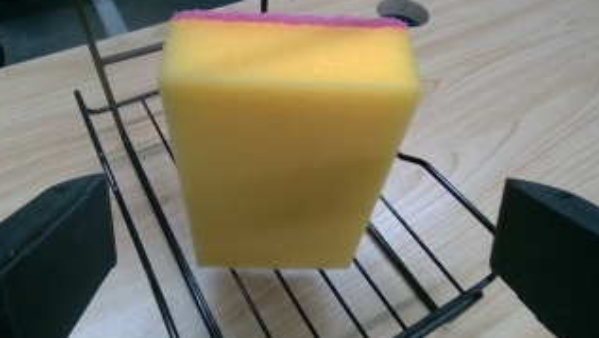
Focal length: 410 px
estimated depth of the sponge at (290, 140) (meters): 0.12
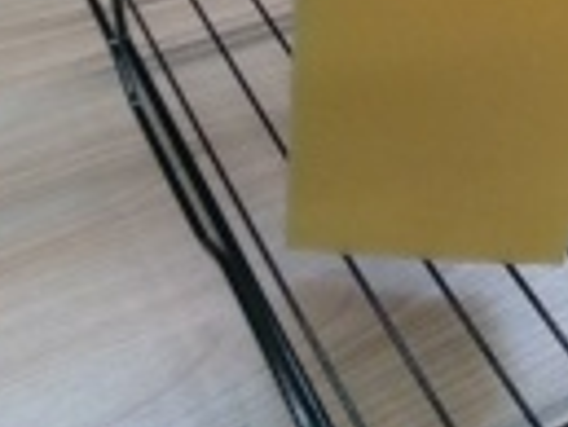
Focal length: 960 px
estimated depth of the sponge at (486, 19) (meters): 0.17
